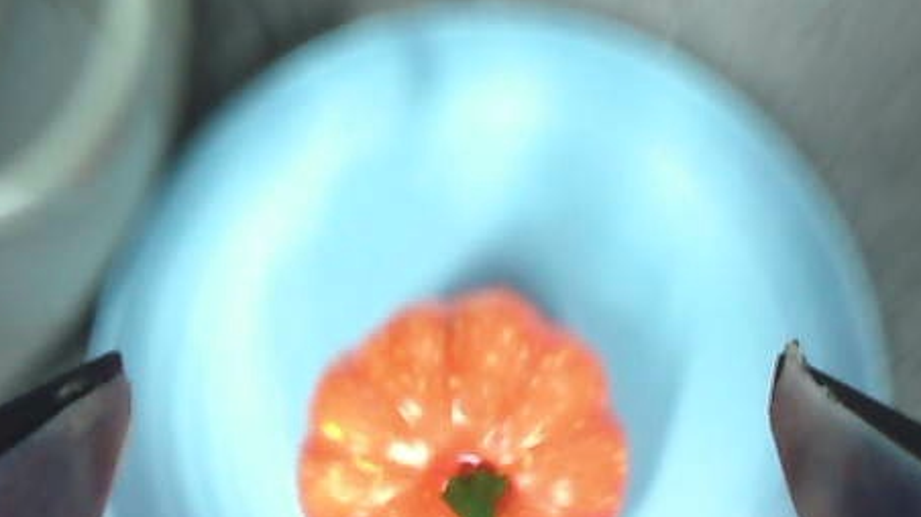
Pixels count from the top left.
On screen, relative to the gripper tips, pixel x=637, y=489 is lower.
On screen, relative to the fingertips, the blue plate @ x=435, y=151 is higher.
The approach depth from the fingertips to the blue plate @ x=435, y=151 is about 13.9 cm.
